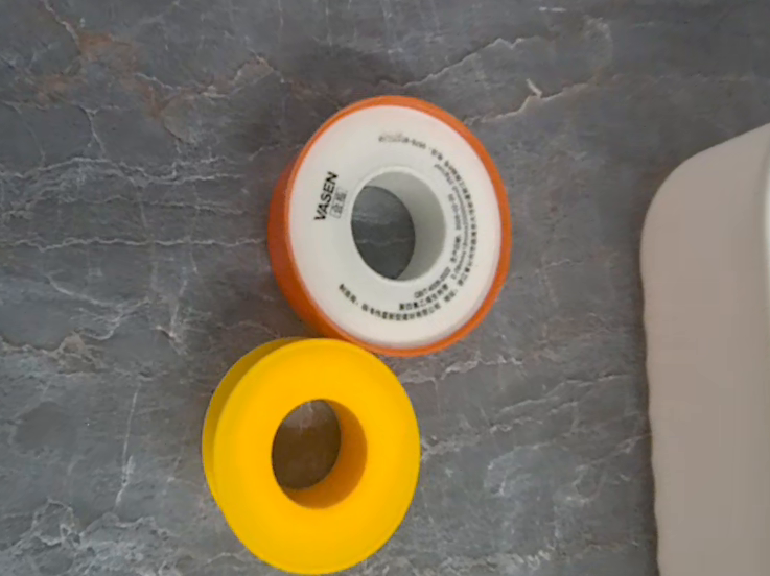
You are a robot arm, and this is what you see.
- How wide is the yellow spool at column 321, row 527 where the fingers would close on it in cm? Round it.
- 6 cm
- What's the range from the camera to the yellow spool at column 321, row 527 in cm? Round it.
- 19 cm
